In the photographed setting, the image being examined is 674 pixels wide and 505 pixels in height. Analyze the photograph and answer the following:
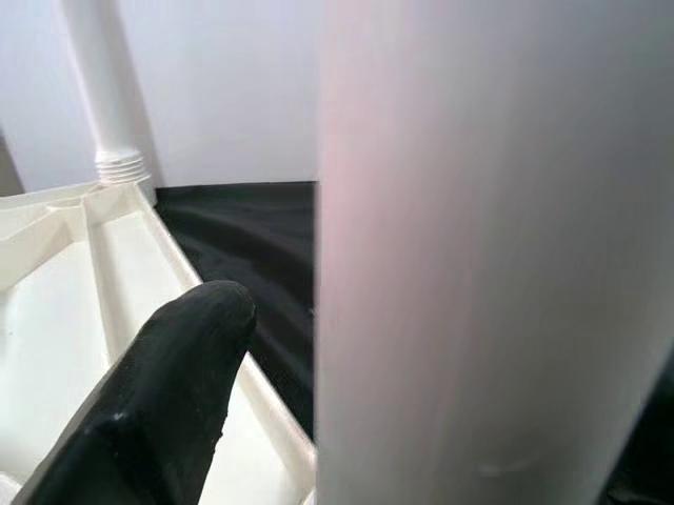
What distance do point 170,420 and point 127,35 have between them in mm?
477

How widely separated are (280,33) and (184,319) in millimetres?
406

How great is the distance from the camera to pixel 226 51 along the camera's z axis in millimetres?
425

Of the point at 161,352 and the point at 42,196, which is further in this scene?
the point at 42,196

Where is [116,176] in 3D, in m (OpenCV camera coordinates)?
(-0.241, -0.077, 0.458)

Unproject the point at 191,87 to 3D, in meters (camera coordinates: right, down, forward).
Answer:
(-0.154, -0.166, 0.440)

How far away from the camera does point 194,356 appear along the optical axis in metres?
0.070

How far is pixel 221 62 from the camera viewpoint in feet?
1.410

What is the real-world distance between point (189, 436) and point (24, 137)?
1.711ft

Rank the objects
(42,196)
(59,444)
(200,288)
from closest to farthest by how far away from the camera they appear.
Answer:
1. (59,444)
2. (200,288)
3. (42,196)

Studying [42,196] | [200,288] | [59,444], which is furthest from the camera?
[42,196]

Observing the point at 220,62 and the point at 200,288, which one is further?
the point at 220,62

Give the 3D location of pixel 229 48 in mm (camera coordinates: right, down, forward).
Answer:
(-110, -199, 425)

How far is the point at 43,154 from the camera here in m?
0.458

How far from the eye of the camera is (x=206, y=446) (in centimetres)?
6.7

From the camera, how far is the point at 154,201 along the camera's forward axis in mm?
495

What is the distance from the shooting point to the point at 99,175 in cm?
45.9

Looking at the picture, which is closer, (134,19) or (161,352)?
(161,352)

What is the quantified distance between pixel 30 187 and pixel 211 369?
520 mm

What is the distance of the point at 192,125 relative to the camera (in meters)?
0.454

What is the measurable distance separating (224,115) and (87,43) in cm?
14.4

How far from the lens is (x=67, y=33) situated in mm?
402
